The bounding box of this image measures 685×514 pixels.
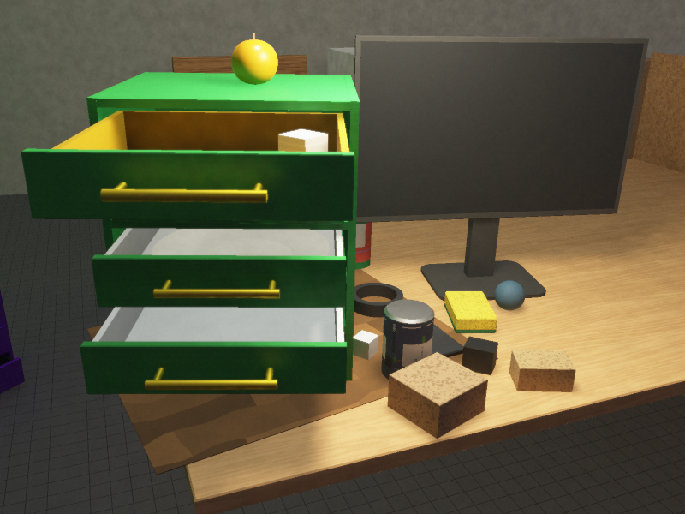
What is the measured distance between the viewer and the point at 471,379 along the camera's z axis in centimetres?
88.8

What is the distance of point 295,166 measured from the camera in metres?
0.609

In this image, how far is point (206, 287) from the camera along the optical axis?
799mm

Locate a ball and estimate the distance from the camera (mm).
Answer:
(509, 295), 1175 mm

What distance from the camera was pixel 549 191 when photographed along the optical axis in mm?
1266

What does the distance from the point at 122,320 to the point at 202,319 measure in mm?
120

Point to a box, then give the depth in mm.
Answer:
[437,394], 854 mm

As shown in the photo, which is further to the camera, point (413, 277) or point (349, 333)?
point (413, 277)

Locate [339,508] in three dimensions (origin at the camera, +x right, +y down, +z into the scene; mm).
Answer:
(-8, 655, 1692)

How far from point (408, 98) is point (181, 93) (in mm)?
450

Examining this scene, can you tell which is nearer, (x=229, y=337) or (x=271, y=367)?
(x=271, y=367)

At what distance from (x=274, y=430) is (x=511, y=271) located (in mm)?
689

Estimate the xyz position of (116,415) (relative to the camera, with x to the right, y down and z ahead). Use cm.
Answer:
(-71.3, 50.0, 204.3)

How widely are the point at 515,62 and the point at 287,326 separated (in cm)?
63.7

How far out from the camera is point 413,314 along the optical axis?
939 millimetres

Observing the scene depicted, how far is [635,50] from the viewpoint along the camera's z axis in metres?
1.187

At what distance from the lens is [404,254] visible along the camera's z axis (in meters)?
1.462

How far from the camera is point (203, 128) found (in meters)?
0.883

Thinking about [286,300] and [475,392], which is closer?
[286,300]
